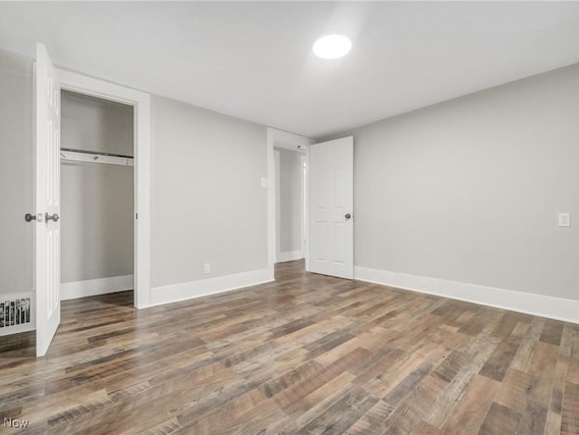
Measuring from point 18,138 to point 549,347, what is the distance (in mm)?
4341

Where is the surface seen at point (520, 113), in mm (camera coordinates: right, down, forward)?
(2217, -995, 2597)

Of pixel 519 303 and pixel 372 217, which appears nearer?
pixel 519 303

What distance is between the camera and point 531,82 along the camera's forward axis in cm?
253

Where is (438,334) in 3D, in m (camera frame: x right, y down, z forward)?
(1.17, 0.92, 2.14)

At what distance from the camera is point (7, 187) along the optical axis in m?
2.29

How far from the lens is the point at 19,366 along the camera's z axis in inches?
69.4

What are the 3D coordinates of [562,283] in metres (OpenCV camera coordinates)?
(2.41, 0.58, 2.38)

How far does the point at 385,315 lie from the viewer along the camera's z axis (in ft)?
8.42

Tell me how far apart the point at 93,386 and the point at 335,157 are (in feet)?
12.2

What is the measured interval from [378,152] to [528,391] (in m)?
2.99

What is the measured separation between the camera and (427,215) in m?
3.28

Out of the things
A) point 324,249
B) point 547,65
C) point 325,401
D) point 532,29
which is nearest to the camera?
point 325,401

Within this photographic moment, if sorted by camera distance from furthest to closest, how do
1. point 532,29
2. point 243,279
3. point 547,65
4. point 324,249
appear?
point 324,249, point 243,279, point 547,65, point 532,29

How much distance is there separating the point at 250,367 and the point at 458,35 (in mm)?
2642

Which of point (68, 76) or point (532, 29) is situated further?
point (68, 76)

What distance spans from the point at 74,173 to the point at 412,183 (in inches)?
157

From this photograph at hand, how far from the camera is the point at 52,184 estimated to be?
7.10 ft

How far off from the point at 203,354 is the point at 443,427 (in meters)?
1.43

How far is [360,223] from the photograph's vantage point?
4.00 meters

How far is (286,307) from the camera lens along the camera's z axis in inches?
111

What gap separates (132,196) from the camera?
12.0 ft

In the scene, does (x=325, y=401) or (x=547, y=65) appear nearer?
(x=325, y=401)
